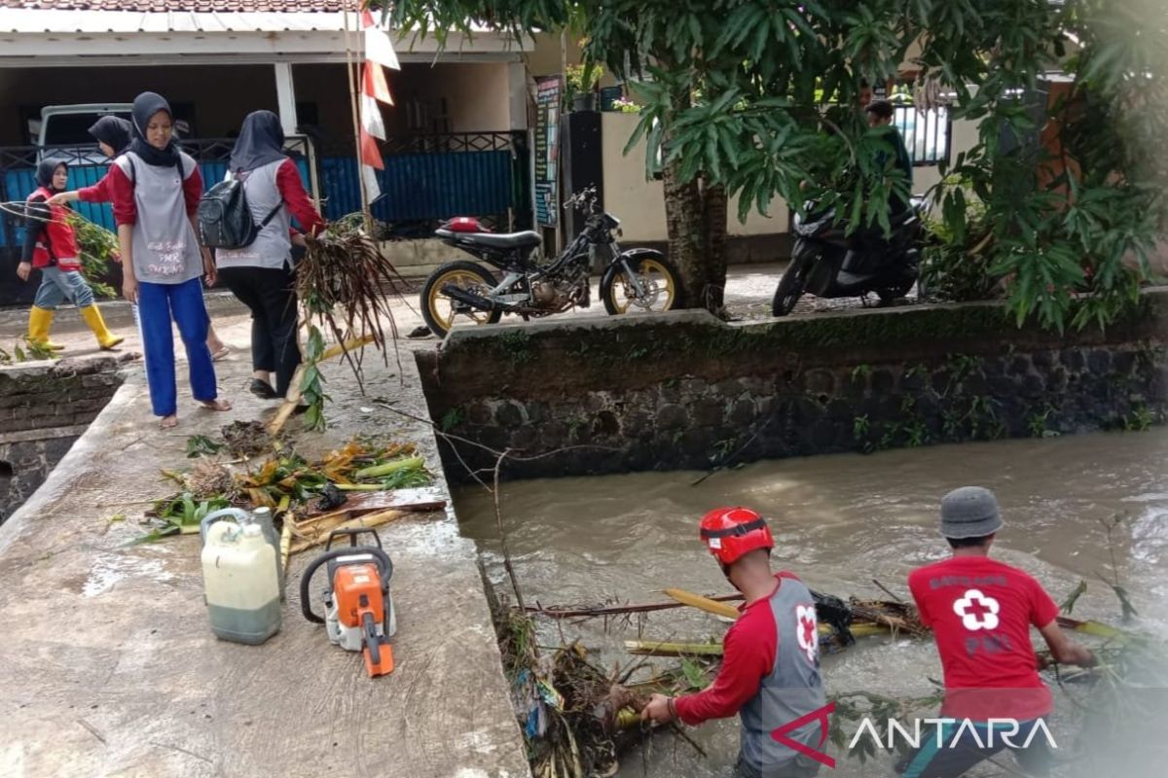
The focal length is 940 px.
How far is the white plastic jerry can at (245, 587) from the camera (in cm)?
291.6
